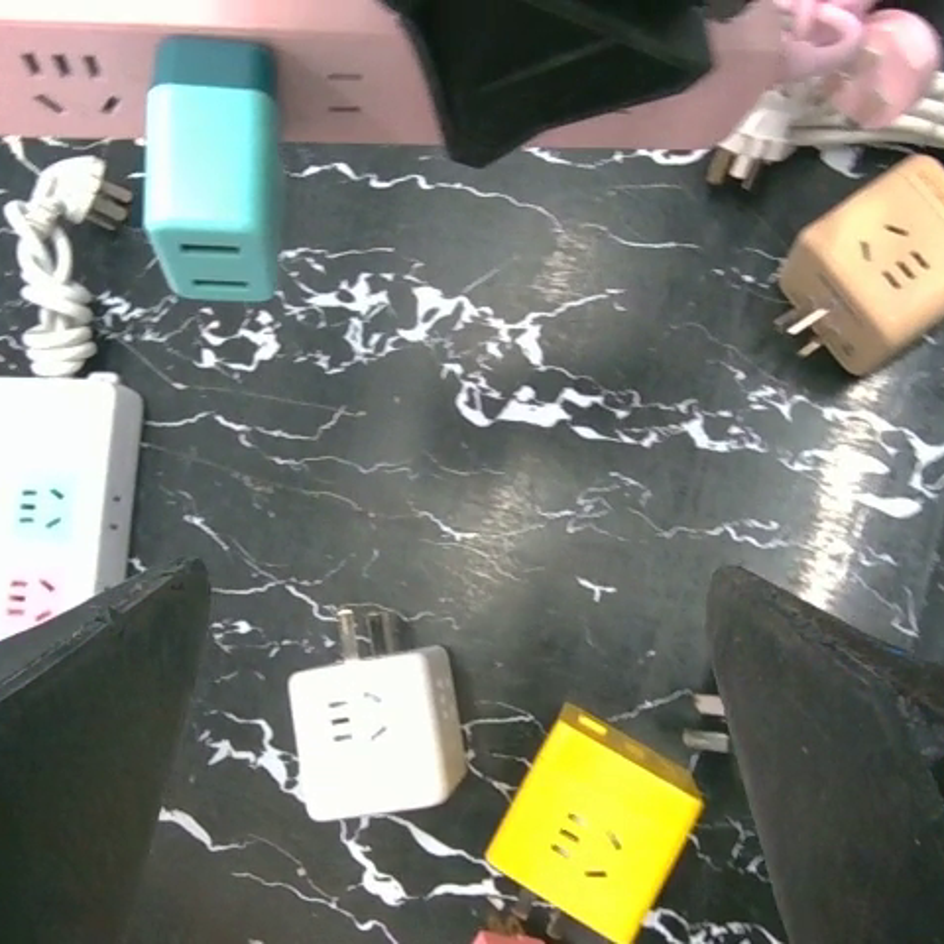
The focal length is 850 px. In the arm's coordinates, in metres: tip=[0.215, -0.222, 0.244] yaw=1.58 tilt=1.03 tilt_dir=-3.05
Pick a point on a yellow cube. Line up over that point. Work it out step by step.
Yellow cube: pixel (606, 807)
Spot straight below the gripper: (535, 597)
Gap right in the image ≈ 0.028 m
Gap up in the image ≈ -0.075 m
Image right, in the arm's axes = (cos(yaw), sin(yaw)) = (cos(1.58), sin(1.58)) = (-0.009, 1.000)
Image up, in the arm's axes = (-sin(yaw), cos(yaw)) = (-1.000, -0.009)
Move = gap right · image right + gap up · image up = 0.028 · (-0.009, 1.000) + (-0.075) · (-1.000, -0.009) = (0.075, 0.029) m
Target = tip + move = (0.215, -0.222) + (0.075, 0.029) = (0.290, -0.193) m
Distance to move = √(0.075² + 0.029²) = 0.080 m
Lined up before the move (within 0.02 m)? 0.080 ≥ 0.02, so no
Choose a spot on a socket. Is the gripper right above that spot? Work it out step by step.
Socket: pixel (38, 67)
Spot straight below the gripper: (535, 597)
Gap right in the image ≈ -0.097 m
Gap up in the image ≈ 0.115 m
Image right, in the arm's axes = (cos(yaw), sin(yaw)) = (cos(1.58), sin(1.58)) = (-0.009, 1.000)
Image up, in the arm's axes = (-sin(yaw), cos(yaw)) = (-1.000, -0.009)
Move = gap right · image right + gap up · image up = -0.097 · (-0.009, 1.000) + 0.115 · (-1.000, -0.009) = (-0.114, -0.098) m
Target = tip + move = (0.215, -0.222) + (-0.114, -0.098) = (0.101, -0.320) m
Distance to move = √((-0.114)² + (-0.098)²) = 0.150 m
Lined up (within 0.02 m)? 0.150 ≥ 0.02, so no
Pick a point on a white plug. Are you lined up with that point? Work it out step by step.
White plug: pixel (374, 707)
Spot straight below the gripper: (535, 597)
Gap right in the image ≈ -0.058 m
Gap up in the image ≈ -0.042 m
Image right, in the arm's axes = (cos(yaw), sin(yaw)) = (cos(1.58), sin(1.58)) = (-0.009, 1.000)
Image up, in the arm's axes = (-sin(yaw), cos(yaw)) = (-1.000, -0.009)
Move = gap right · image right + gap up · image up = -0.058 · (-0.009, 1.000) + (-0.042) · (-1.000, -0.009) = (0.043, -0.058) m
Target = tip + move = (0.215, -0.222) + (0.043, -0.058) = (0.258, -0.280) m
Distance to move = √(0.043² + (-0.058)²) = 0.072 m
Lined up (within 0.02 m)? 0.072 ≥ 0.02, so no
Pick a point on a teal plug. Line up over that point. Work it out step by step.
Teal plug: pixel (213, 97)
Spot straight below the gripper: (535, 597)
Gap right in the image ≈ -0.053 m
Gap up in the image ≈ 0.100 m
Image right, in the arm's axes = (cos(yaw), sin(yaw)) = (cos(1.58), sin(1.58)) = (-0.009, 1.000)
Image up, in the arm's axes = (-sin(yaw), cos(yaw)) = (-1.000, -0.009)
Move = gap right · image right + gap up · image up = -0.053 · (-0.009, 1.000) + 0.100 · (-1.000, -0.009) = (-0.100, -0.054) m
Target = tip + move = (0.215, -0.222) + (-0.100, -0.054) = (0.115, -0.276) m
Distance to move = √((-0.100)² + (-0.054)²) = 0.114 m
Lined up before the move (within 0.02 m)? 0.114 ≥ 0.02, so no
